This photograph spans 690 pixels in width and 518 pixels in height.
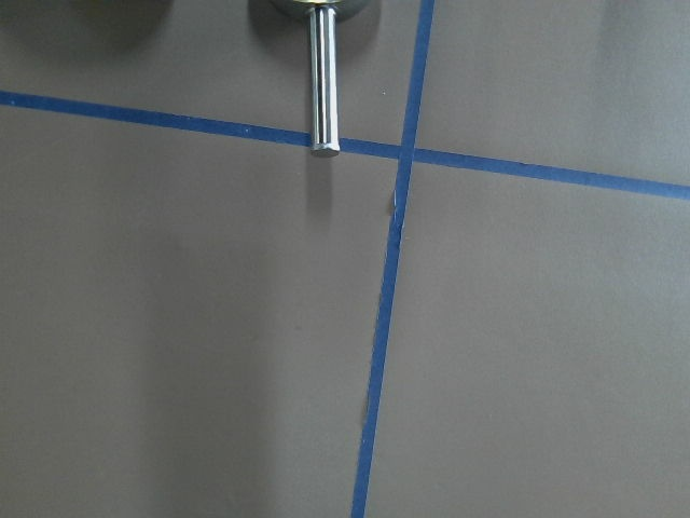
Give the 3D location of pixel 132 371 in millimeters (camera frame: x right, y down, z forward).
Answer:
(-156, 83, 363)

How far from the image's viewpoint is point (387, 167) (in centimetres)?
36.9

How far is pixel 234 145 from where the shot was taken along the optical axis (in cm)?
36.4

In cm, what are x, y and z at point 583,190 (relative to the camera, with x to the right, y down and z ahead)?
(17.9, -5.0, 37.6)

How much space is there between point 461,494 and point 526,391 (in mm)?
92

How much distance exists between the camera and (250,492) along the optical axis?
0.368 metres

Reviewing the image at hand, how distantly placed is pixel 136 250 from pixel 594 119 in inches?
13.94

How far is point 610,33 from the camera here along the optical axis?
375 millimetres

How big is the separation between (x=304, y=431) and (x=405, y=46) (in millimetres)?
294

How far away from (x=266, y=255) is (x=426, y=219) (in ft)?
0.397

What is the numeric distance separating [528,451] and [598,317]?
114 millimetres

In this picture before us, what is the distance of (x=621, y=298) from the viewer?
0.379m

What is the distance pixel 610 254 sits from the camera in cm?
37.8

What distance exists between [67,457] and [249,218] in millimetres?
218

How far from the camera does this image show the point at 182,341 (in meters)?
0.365

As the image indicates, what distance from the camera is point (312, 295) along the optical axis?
0.368 metres

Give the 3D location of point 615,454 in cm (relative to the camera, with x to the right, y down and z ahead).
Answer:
(20.5, 15.1, 38.0)

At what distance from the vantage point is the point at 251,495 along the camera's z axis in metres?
0.368
